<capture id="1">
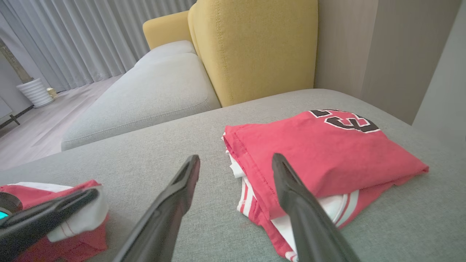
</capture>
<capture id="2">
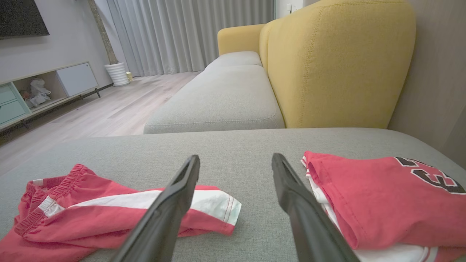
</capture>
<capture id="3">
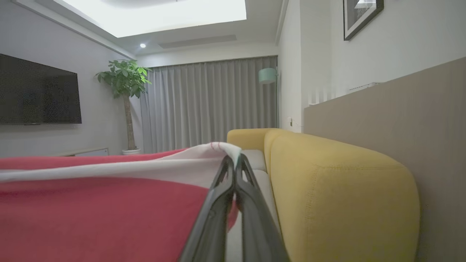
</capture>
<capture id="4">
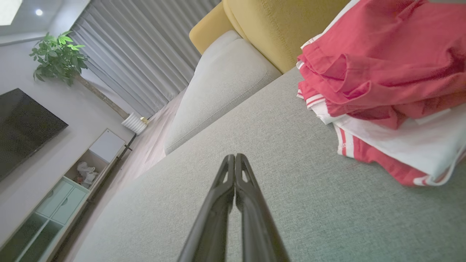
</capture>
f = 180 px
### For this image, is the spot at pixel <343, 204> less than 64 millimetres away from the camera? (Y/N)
N

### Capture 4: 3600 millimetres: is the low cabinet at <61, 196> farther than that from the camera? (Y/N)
N

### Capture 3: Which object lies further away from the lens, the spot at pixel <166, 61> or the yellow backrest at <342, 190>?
spot at pixel <166, 61>

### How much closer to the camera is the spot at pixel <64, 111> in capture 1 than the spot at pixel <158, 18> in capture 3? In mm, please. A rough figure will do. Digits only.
532

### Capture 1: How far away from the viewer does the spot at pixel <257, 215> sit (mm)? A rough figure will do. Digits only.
188

